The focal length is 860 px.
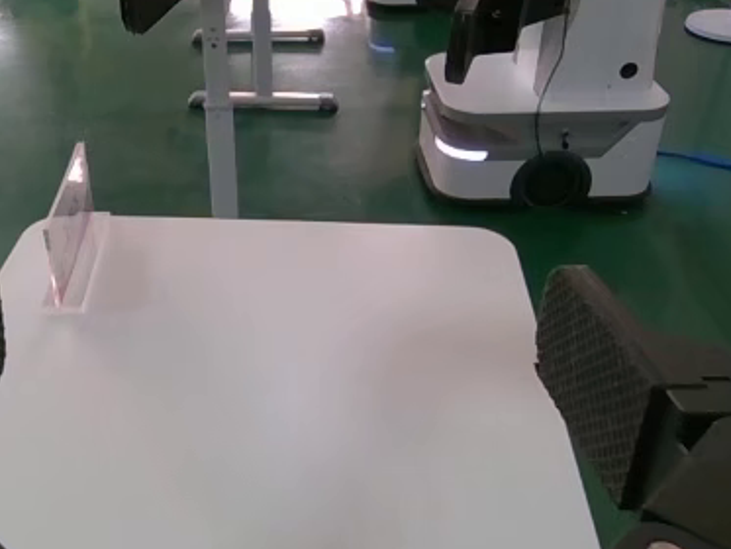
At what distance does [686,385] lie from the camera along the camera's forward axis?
129 mm

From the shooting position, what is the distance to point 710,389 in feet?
0.422

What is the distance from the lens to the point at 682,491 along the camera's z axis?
0.102 metres

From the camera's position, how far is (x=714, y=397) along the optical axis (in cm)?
12.6

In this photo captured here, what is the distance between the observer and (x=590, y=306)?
0.487 ft

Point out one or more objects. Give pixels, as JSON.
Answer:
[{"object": "clear acrylic stand", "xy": [69, 228]}]
